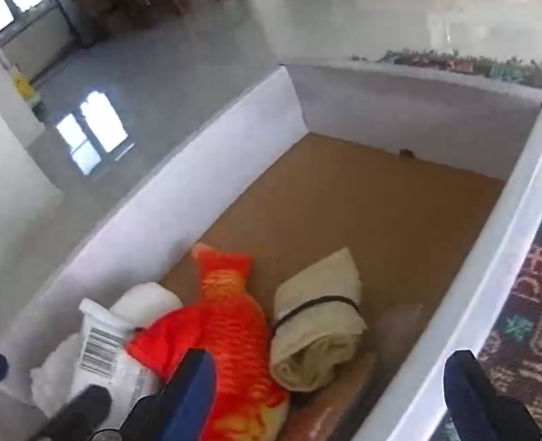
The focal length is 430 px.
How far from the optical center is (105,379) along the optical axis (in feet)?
0.871

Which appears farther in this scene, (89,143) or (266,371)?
(89,143)

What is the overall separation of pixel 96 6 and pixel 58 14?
601 millimetres

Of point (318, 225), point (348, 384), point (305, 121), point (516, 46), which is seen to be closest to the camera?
point (348, 384)

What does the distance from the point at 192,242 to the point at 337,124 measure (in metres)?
0.210

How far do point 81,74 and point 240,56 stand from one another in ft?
7.213

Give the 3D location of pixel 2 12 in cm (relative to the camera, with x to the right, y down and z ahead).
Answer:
(-316.9, -240.3, 377.6)

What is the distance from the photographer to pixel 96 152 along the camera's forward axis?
7.317ft

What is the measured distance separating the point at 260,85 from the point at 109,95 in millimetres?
2799

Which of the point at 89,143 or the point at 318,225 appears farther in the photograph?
the point at 89,143

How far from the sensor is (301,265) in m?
0.379

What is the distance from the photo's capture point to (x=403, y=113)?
1.316ft

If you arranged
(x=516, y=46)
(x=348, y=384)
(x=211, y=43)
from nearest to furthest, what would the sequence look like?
1. (x=348, y=384)
2. (x=516, y=46)
3. (x=211, y=43)

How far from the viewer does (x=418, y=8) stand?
6.938 ft

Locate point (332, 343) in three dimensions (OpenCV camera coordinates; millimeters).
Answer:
(38, 77, 258)

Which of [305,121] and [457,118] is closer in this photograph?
[457,118]

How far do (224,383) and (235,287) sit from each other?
0.360 feet

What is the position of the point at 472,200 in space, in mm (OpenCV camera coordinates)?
(182, -20, 358)

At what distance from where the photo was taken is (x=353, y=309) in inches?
10.41

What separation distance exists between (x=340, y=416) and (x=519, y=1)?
97.55 inches

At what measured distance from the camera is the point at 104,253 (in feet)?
1.231

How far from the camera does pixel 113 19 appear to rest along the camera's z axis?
4.173 m

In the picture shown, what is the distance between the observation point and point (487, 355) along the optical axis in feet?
0.863
